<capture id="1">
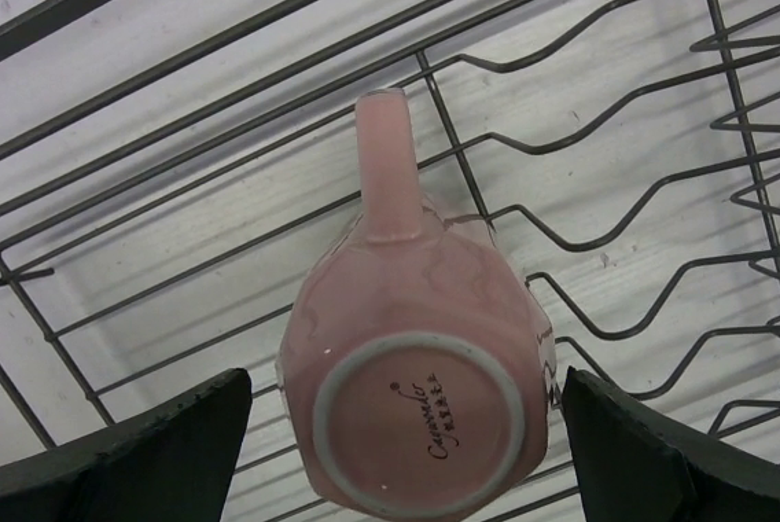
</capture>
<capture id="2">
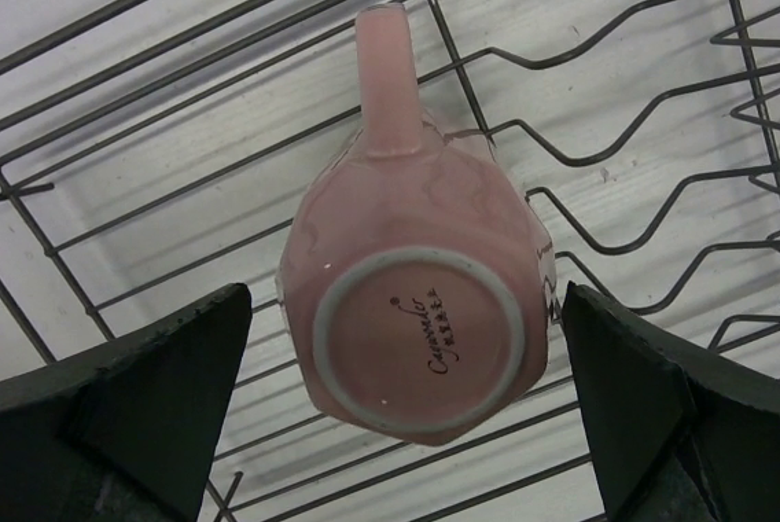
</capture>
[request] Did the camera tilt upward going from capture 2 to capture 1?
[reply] Yes.
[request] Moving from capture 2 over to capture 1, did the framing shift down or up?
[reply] Up.
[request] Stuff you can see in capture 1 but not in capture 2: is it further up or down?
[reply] Up.
